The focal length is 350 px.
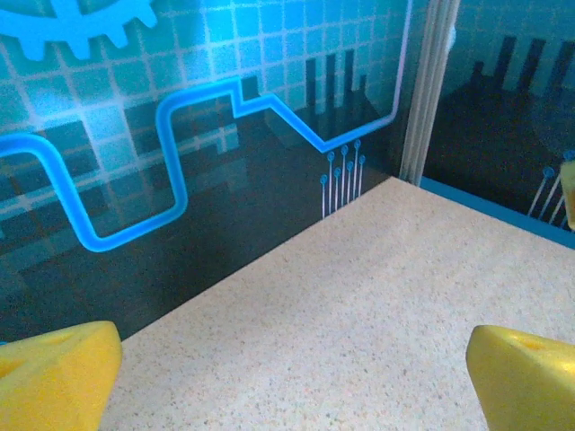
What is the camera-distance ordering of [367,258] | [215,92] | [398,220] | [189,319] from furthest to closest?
[398,220], [367,258], [189,319], [215,92]

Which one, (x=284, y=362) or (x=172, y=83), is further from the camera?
(x=284, y=362)

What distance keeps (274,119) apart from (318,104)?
0.295 ft

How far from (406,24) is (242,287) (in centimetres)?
53.2

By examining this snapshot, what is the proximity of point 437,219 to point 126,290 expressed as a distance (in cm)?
55.1

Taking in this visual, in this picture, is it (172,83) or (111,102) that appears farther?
(172,83)

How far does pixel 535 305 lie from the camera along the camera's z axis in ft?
1.625

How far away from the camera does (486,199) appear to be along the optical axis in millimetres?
730

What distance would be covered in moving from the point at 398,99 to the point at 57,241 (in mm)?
623

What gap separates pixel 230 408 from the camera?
0.394 metres

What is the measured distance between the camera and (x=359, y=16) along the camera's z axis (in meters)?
0.529

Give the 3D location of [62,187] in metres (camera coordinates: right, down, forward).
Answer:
(-0.226, -0.028, 0.348)

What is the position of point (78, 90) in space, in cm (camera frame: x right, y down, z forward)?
(-19.6, -11.7, 32.5)

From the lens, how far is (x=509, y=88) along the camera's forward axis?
2.024 ft

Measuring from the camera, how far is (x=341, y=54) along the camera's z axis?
53.7 centimetres

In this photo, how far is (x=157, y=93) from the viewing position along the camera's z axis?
1.232 feet

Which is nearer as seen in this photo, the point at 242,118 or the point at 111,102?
the point at 111,102

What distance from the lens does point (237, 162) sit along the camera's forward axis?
1.598 ft

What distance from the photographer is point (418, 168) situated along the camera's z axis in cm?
80.3

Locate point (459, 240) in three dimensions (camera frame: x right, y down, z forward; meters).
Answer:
(0.306, 0.045, 0.618)

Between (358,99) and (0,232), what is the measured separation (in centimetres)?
53.5

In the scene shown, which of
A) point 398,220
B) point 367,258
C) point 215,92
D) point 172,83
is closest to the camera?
point 172,83

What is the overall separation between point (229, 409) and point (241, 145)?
327 millimetres
